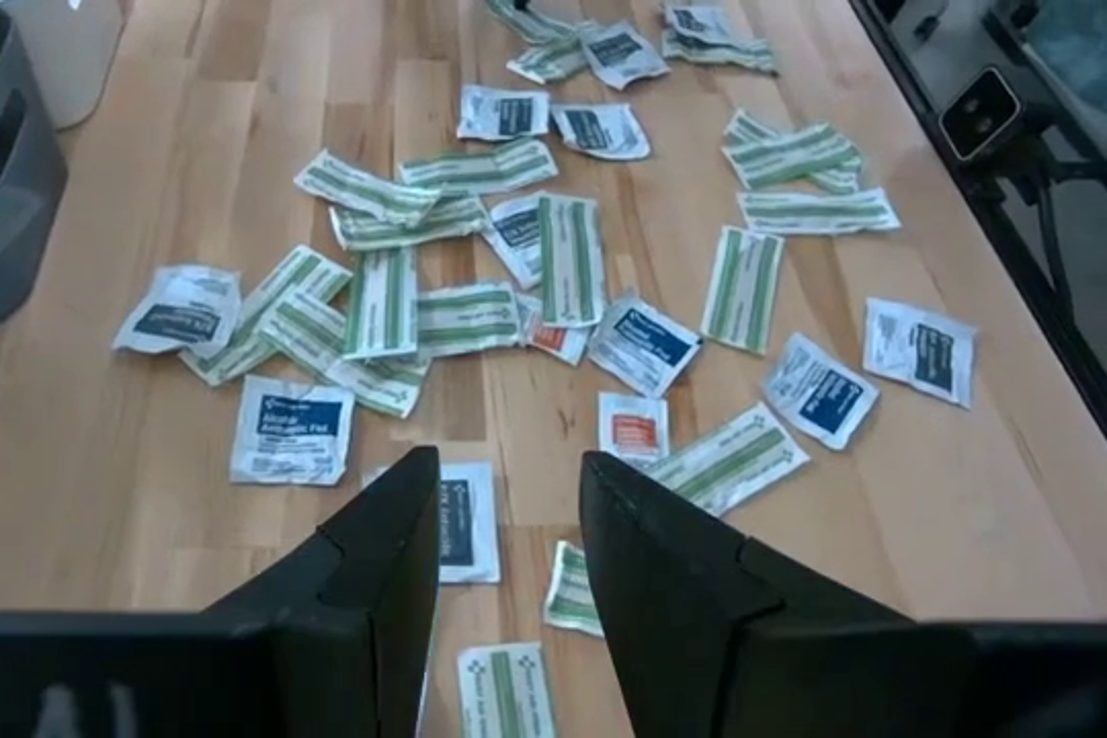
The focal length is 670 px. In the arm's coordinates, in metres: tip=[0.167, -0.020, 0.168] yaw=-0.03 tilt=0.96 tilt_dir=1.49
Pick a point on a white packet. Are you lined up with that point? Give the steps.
White packet: pixel (818, 392)
Spot straight below the gripper: (456, 685)
Gap right in the image ≈ 0.179 m
Gap up in the image ≈ 0.134 m
Image right, in the arm's axes = (cos(yaw), sin(yaw)) = (cos(-0.03), sin(-0.03)) = (1.000, -0.030)
Image up, in the arm's axes = (-sin(yaw), cos(yaw)) = (0.030, 1.000)
Move = gap right × image right + gap up × image up = 0.179 × (1.000, -0.030) + 0.134 × (0.030, 1.000) = (0.183, 0.129) m
New position = tip + move = (0.167, -0.020) + (0.183, 0.129) = (0.350, 0.109) m
Distance to move = √(0.183² + 0.129²) = 0.224 m
Lined up (within 0.02 m)? 0.224 ≥ 0.02, so no
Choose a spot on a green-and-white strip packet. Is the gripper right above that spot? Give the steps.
Green-and-white strip packet: pixel (741, 294)
Spot straight below the gripper: (456, 685)
Gap right in the image ≈ 0.152 m
Gap up in the image ≈ 0.194 m
Image right, in the arm's axes = (cos(yaw), sin(yaw)) = (cos(-0.03), sin(-0.03)) = (1.000, -0.030)
Image up, in the arm's axes = (-sin(yaw), cos(yaw)) = (0.030, 1.000)
Move = gap right × image right + gap up × image up = 0.152 × (1.000, -0.030) + 0.194 × (0.030, 1.000) = (0.158, 0.189) m
New position = tip + move = (0.167, -0.020) + (0.158, 0.189) = (0.325, 0.169) m
Distance to move = √(0.158² + 0.189²) = 0.246 m
Lined up (within 0.02 m)? 0.246 ≥ 0.02, so no
